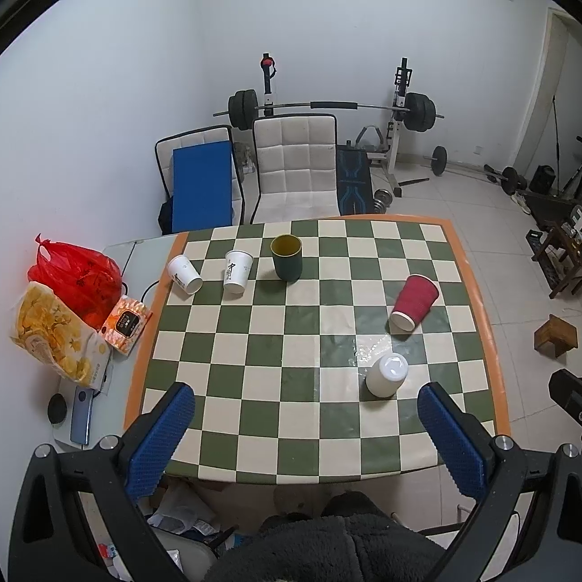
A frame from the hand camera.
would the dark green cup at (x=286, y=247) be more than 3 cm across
yes
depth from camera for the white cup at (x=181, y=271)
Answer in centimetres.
The white cup at (x=181, y=271) is at a depth of 63.2 cm.
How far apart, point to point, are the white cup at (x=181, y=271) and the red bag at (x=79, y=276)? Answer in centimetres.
The actual distance between the white cup at (x=181, y=271) and the red bag at (x=79, y=276) is close to 29.4 cm.
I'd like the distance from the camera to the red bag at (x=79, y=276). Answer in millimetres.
The camera is separated from the red bag at (x=79, y=276) by 534 mm.
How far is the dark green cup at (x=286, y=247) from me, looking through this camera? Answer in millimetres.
From where the picture was taken, the dark green cup at (x=286, y=247) is about 634 mm away.
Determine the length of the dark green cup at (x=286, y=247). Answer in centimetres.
The longest measurement of the dark green cup at (x=286, y=247) is around 11.2 cm.
